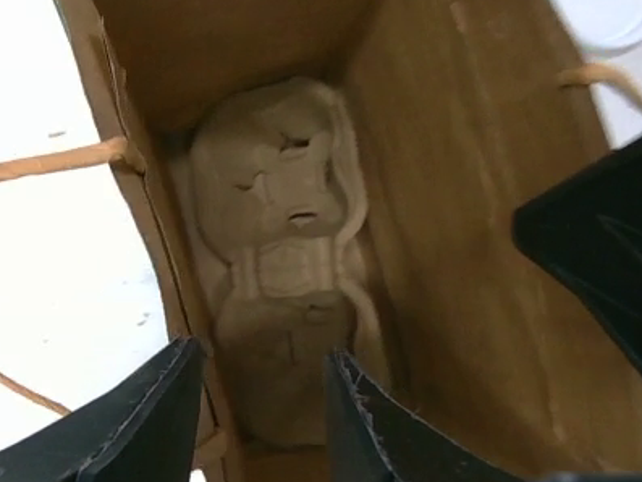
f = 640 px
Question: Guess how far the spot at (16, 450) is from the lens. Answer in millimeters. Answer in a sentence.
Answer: From the lens, the spot at (16, 450) is about 79 millimeters away.

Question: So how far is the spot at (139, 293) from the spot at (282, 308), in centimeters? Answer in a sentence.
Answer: A string stretched from the spot at (139, 293) to the spot at (282, 308) would measure 9.9 centimeters.

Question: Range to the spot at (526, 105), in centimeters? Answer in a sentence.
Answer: Along the camera's viewing axis, the spot at (526, 105) is 20.5 centimeters out.

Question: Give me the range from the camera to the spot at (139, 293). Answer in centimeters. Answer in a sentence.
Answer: The spot at (139, 293) sits 40.6 centimeters from the camera.

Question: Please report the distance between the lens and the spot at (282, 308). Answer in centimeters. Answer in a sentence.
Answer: The spot at (282, 308) lies at roughly 37.6 centimeters from the camera.

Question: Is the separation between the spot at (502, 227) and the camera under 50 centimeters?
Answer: yep

